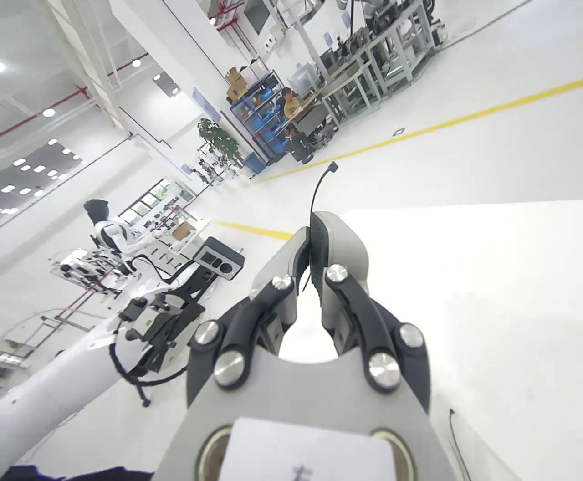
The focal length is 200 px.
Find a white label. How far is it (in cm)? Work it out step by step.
Pixel: (264, 450)
Opposite edges: (227, 449), (391, 449)
Apparent size = 391 - 227 = 164 px
Actual size ~ 3.7 cm
Distance = focal length * actual size / apparent size = 200 * 3.7 / 164 = 4.5 cm
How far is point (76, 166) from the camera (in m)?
5.319
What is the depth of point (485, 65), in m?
2.126
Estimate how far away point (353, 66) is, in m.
3.289
